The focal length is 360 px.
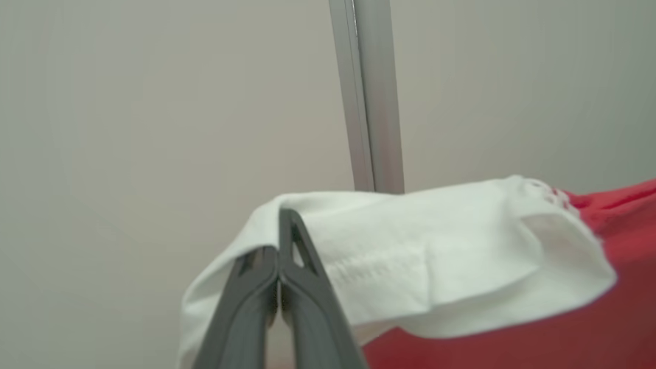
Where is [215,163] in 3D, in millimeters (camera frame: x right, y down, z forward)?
(-124, -24, 390)

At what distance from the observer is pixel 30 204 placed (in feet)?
1.024

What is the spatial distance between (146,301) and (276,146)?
23.3 centimetres

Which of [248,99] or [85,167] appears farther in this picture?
[248,99]

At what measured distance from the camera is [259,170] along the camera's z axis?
41.7 centimetres

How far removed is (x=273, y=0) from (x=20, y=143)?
11.33 inches

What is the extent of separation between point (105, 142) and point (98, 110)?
3.2 cm

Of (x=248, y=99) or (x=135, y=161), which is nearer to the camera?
(x=135, y=161)

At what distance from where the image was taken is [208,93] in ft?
1.218

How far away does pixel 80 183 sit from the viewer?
330mm

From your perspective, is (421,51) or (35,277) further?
(421,51)

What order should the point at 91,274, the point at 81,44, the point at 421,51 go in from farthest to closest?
the point at 421,51, the point at 91,274, the point at 81,44

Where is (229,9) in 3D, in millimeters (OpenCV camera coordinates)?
(-101, -180, 363)

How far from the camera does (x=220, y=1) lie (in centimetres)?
35.7

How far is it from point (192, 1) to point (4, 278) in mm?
333

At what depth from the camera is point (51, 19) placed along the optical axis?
29.1 centimetres

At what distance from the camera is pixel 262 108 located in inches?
15.86

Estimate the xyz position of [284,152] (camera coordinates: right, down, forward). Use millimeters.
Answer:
(-51, -38, 427)

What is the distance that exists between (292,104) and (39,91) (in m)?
0.252

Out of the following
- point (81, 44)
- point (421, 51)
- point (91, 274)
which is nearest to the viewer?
point (81, 44)

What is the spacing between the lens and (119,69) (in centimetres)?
32.6

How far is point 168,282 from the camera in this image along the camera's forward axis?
39.3cm

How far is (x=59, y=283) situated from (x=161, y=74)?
242 mm
